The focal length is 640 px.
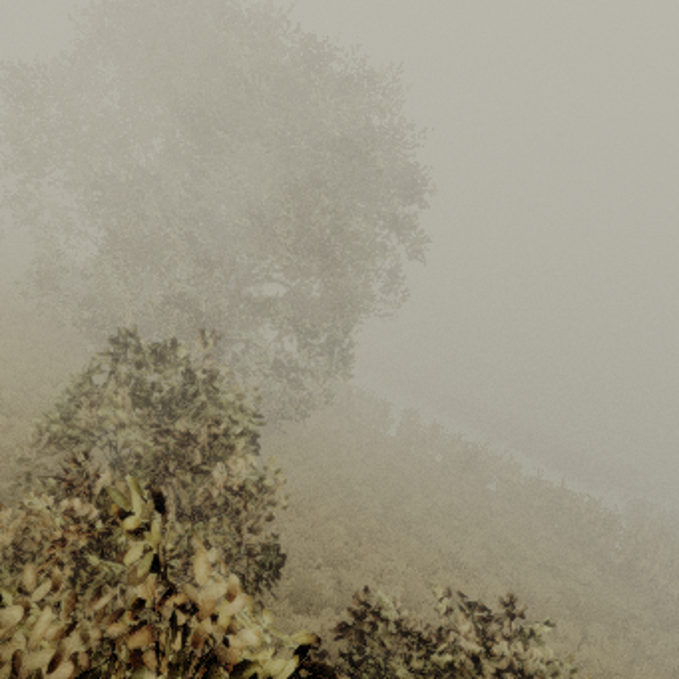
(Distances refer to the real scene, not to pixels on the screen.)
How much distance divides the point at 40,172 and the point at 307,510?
17.3 meters

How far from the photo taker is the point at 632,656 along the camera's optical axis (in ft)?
47.4

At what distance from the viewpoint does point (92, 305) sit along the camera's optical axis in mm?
21238

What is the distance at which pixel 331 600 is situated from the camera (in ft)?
36.1

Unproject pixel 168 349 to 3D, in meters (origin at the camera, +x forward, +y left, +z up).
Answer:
(8.92, 2.42, -0.14)

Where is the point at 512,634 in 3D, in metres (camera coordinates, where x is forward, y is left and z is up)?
(7.36, -1.98, -3.38)

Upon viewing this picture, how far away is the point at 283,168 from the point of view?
60.4 feet

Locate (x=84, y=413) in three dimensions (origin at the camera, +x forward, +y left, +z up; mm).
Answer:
(7747, 3140, -905)

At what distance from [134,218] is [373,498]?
444 inches

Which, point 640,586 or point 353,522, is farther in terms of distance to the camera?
point 640,586

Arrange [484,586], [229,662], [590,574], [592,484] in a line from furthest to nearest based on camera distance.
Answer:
1. [592,484]
2. [590,574]
3. [484,586]
4. [229,662]

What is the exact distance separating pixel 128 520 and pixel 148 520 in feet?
0.35

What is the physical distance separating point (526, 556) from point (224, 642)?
58.5 feet

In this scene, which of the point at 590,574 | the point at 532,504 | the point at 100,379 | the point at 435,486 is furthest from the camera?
the point at 532,504

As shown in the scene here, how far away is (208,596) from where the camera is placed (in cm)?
307

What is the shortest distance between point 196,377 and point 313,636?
606 cm

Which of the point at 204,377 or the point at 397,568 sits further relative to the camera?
the point at 397,568

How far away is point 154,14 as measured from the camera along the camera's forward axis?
21026mm

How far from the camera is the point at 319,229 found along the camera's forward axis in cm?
1753

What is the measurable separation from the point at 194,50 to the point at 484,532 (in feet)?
64.8

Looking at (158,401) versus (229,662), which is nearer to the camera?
(229,662)

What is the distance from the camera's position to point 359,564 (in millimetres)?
13944

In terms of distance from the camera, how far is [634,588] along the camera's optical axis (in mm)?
21298
